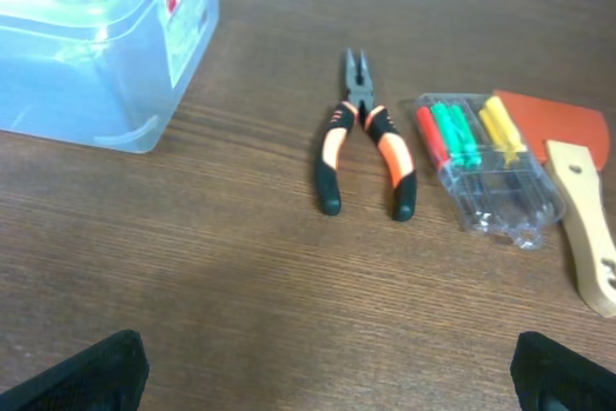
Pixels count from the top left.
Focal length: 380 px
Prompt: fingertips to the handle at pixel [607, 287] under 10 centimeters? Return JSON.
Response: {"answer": false}

